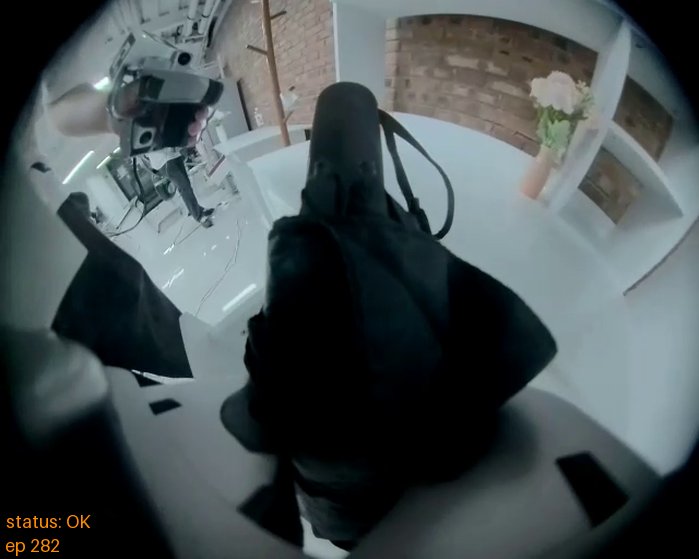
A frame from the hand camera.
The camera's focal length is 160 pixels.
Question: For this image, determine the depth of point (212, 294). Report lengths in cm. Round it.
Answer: 91

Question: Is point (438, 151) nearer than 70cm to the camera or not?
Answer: Yep

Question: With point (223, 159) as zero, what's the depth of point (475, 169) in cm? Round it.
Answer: -73

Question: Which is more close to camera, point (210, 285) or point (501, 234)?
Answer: point (501, 234)

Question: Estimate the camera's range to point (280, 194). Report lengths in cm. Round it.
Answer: 35

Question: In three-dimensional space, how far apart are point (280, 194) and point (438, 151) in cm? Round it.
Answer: 43

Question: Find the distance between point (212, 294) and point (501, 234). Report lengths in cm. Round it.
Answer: 140

